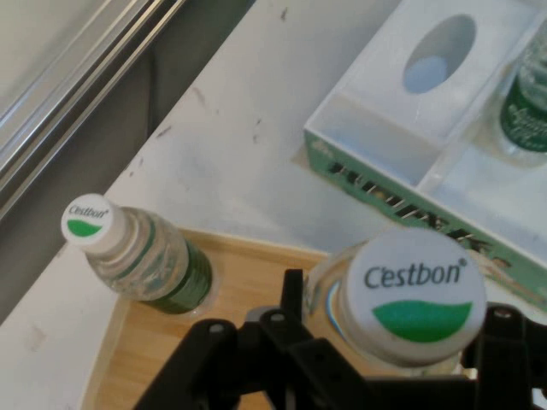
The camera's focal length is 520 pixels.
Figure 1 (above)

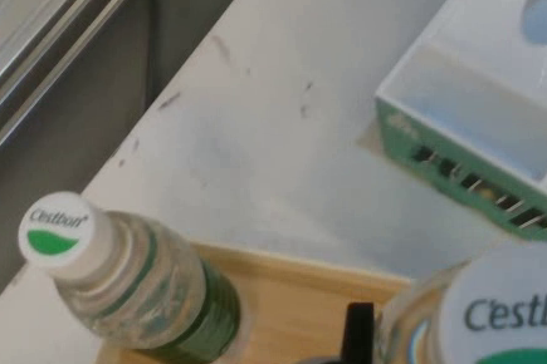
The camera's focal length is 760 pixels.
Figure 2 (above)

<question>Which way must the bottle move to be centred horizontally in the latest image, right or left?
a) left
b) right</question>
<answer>b</answer>
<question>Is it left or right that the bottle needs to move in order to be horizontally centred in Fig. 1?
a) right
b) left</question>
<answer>a</answer>
